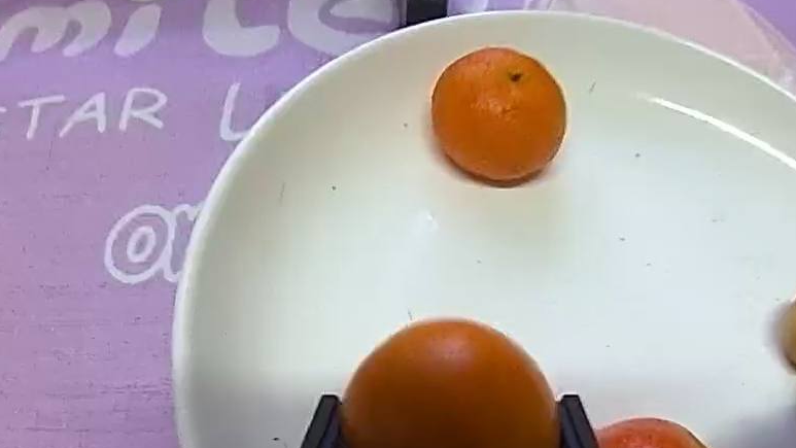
Operator: Left or right: which way does the mandarin travel to reach the white plate @ 664,241 in this shot?
Robot: right
Operator: Is the width of the mandarin over 21 mm? Answer yes or no.
Robot: yes
Operator: Picture-wise, does getting the mandarin to the white plate @ 664,241 require moving it down or up?
Robot: down
